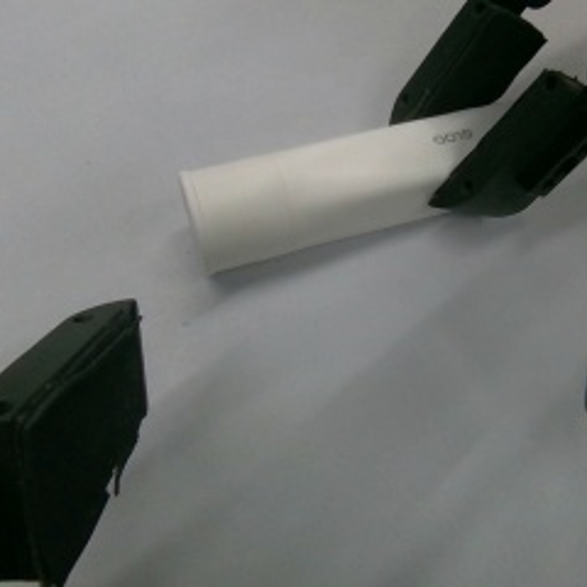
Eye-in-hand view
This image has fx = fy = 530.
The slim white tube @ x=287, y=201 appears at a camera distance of 12 cm.
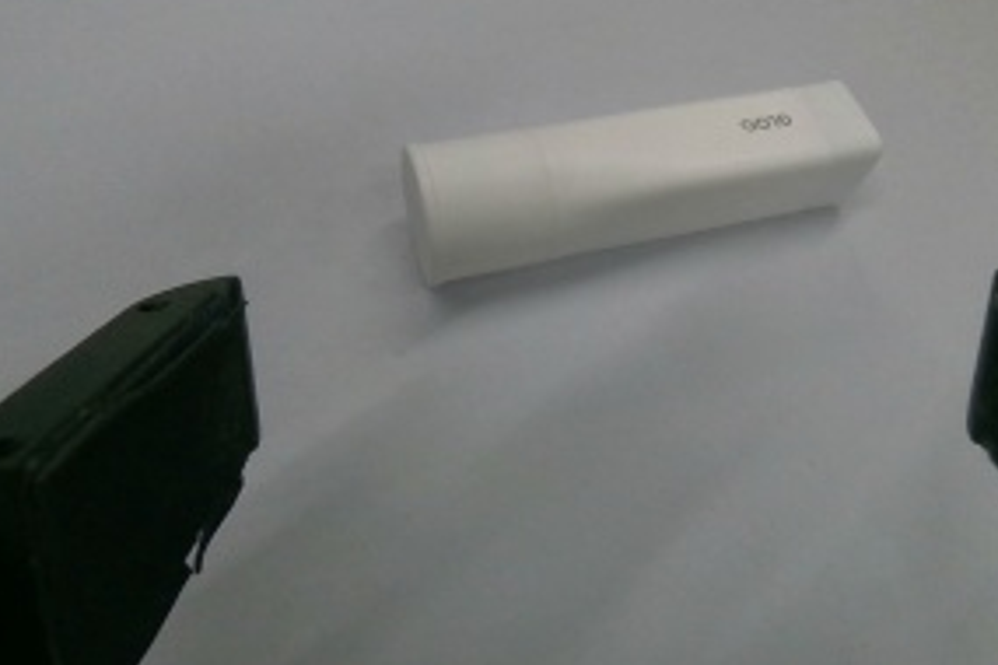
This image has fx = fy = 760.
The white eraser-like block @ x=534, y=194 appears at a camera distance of 13 cm.
